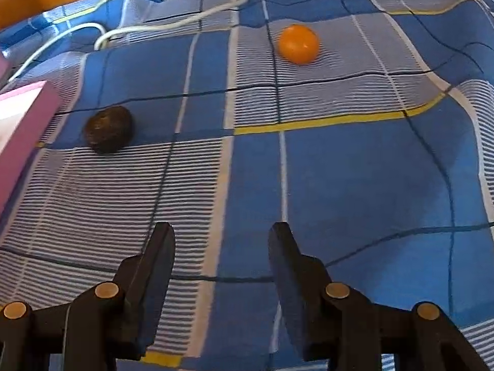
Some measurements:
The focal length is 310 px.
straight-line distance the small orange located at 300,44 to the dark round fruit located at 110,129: 0.166 meters.
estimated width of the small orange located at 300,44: 0.037 meters.
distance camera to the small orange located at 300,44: 0.245 meters.
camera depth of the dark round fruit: 0.227 meters.
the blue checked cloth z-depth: 0.141 meters.
